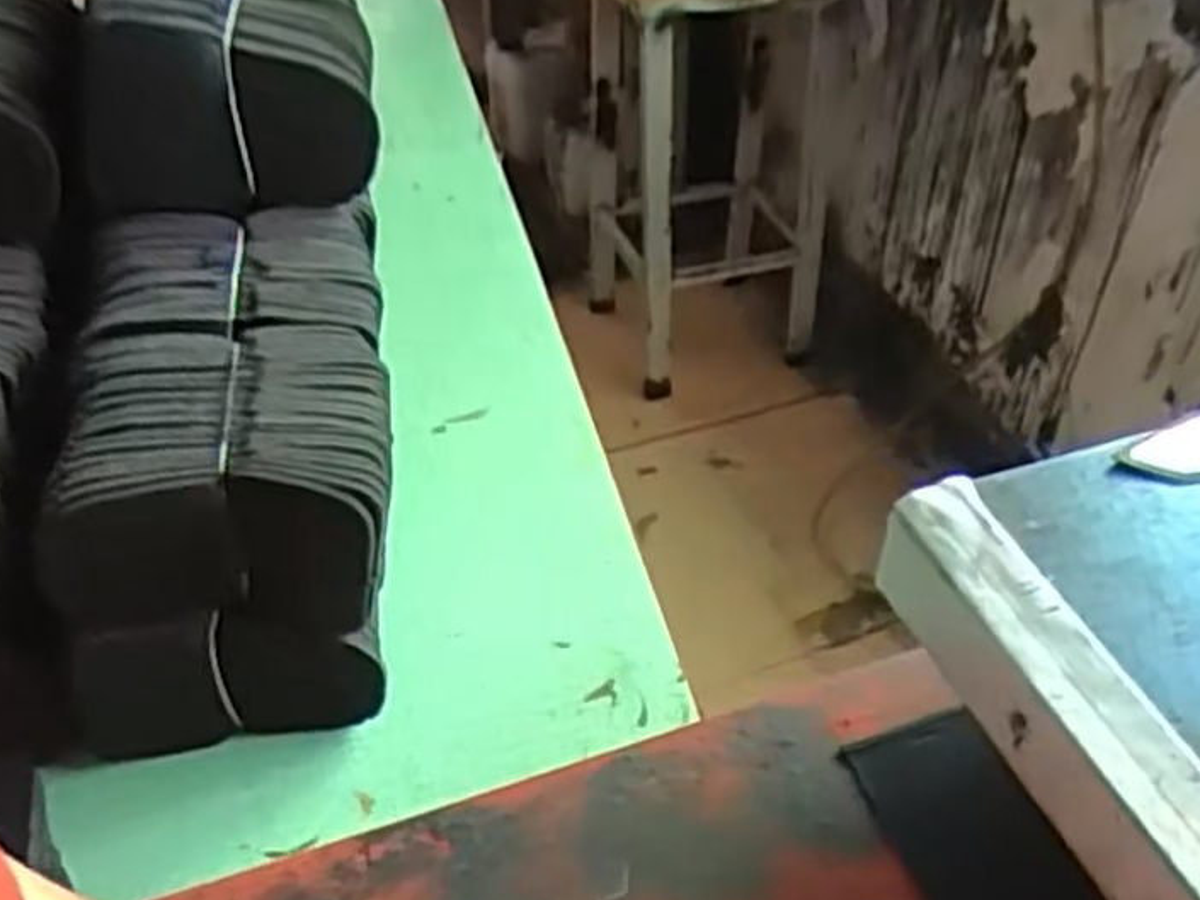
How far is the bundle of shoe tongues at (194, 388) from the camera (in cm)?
62.7
